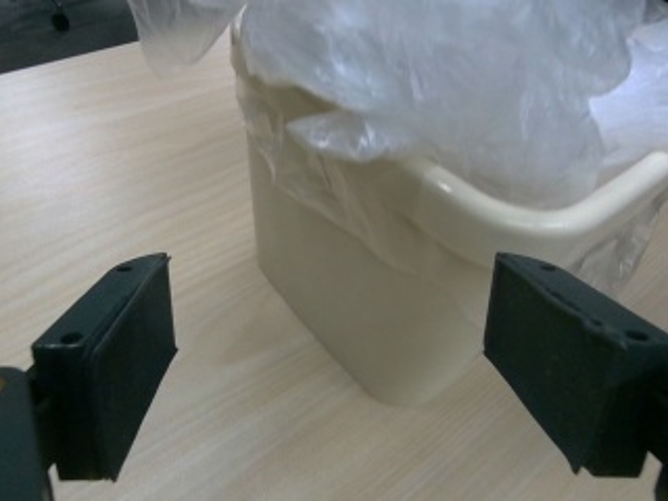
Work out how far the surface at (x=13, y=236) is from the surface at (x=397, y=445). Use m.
0.260
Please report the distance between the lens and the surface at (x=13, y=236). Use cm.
27.0
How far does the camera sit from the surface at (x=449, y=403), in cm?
24.3
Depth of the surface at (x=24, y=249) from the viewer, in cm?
26.5
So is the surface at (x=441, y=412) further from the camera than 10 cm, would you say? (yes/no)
Yes
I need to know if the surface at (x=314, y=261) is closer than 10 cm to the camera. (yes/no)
No
